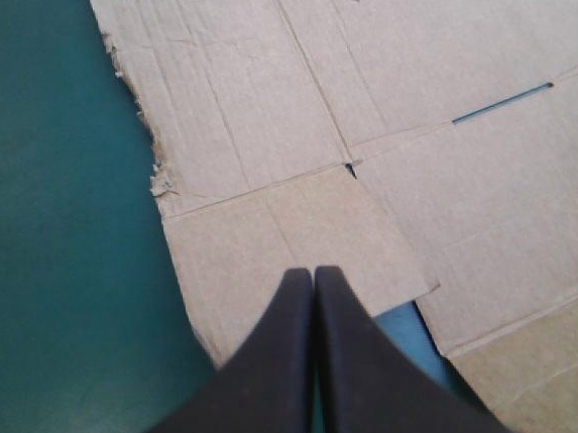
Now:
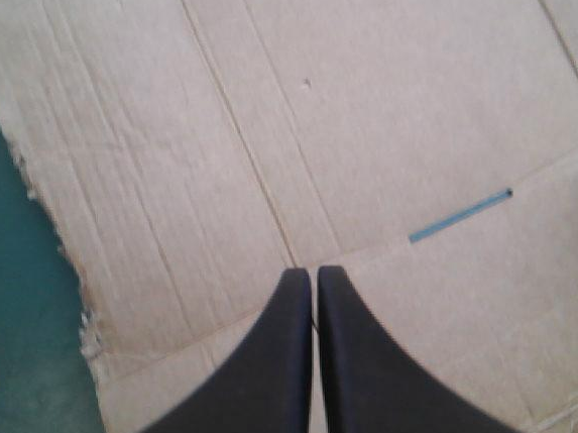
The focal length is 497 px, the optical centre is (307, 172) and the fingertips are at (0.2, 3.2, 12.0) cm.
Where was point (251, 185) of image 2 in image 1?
[304, 76]
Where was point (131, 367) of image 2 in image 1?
[194, 206]
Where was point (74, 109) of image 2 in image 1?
[158, 15]
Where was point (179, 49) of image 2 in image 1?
out of view
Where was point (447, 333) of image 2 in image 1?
[492, 199]
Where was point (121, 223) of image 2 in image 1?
[192, 97]
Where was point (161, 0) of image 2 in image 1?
out of view
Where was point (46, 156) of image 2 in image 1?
[133, 47]
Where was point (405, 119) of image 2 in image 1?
[446, 26]
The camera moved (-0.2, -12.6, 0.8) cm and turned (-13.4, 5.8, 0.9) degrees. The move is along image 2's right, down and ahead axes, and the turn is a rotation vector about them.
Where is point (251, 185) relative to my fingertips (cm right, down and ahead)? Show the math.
Match in image 1: (304, 76)
Lens distortion: small
Without the rotation = (304, 76) rotated by (13.4, -5.8, -0.9) degrees = (248, -53)
Parallax in y = -53 − 185 = -238 px
Pixels from centre = -53 − 172 = -225 px
Depth = (focal length × move down − pixels from centre × move ahead) / parallax = (497 × (-12.6) − (-225) × 0.8) / (-238) = (-6262.2 − (-180)) / (-238) = -6082.2 / (-238) = 25.6 cm
Right of the camera = (x − centre x) × depth / focal length = (251 − 307) × 25.6 / 497 = -2.9 cm
Down from the camera = (y − centre y) × depth / focal length = (185 − 172) × 25.6 / 497 = 0.7 cm
From the fingertips = (right, down, depth) − fingertips = (-2.9, 0.7, 25.6) − (0.2, 3.2, 12.0) = (-3.1, -2.5, 13.6) cm
Between the fingers? no
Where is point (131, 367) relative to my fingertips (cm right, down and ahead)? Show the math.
Match in image 1: (194, 206)
Lens distortion: small
Without the rotation = (194, 206) rotated by (13.4, -5.8, -0.9) degrees = (137, 90)
Parallax in y = 90 − 367 = -277 px
Pixels from centre = 90 − 172 = -82 px
Depth = (focal length × move down − pixels from centre × move ahead) / parallax = (497 × (-12.6) − (-82) × 0.8) / (-277) = (-6262.2 − (-65.6)) / (-277) = -6196.6 / (-277) = 22.4 cm
Right of the camera = (x − centre x) × depth / focal length = (131 − 307) × 22.4 / 497 = -7.9 cm
Down from the camera = (y − centre y) × depth / focal length = (367 − 172) × 22.4 / 497 = 8.8 cm
From the fingertips = (right, down, depth) − fingertips = (-7.9, 8.8, 22.4) − (0.2, 3.2, 12.0) = (-8.1, 5.6, 10.4) cm
Between the fingers? no
